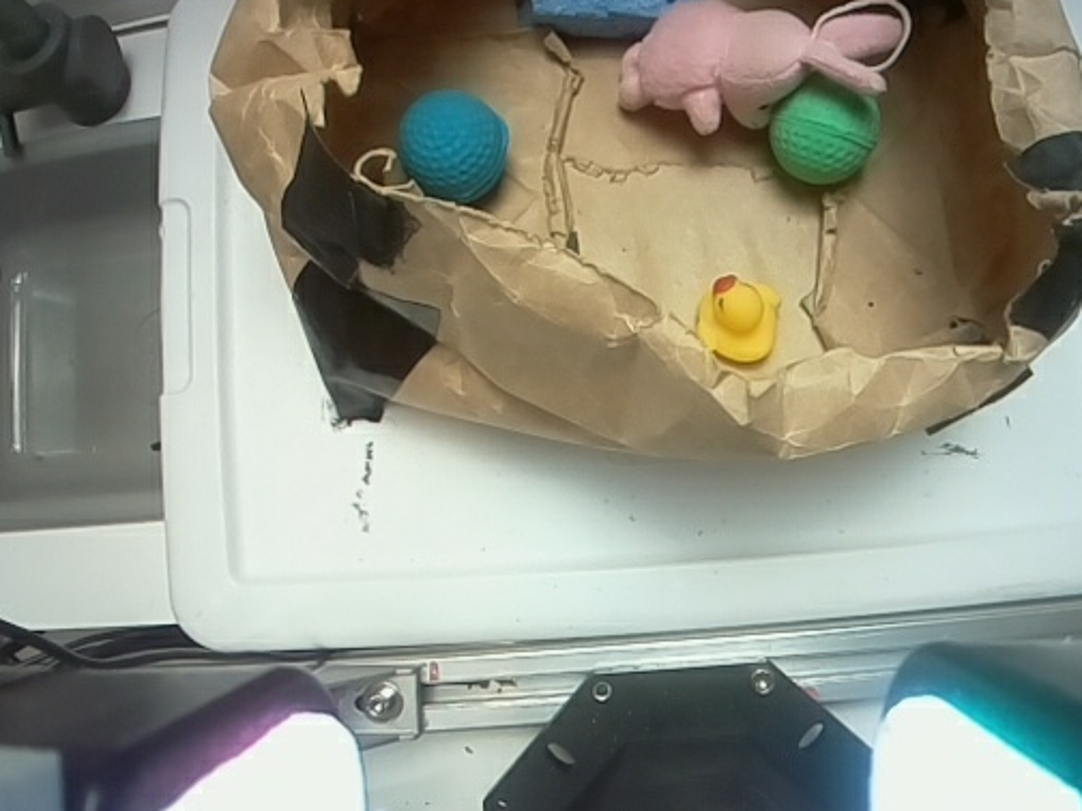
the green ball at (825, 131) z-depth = 25.1 cm.
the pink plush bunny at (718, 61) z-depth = 25.1 cm.
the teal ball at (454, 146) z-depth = 25.4 cm.
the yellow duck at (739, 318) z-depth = 26.7 cm.
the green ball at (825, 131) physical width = 4.0 cm.
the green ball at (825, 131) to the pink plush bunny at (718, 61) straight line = 4.7 cm.
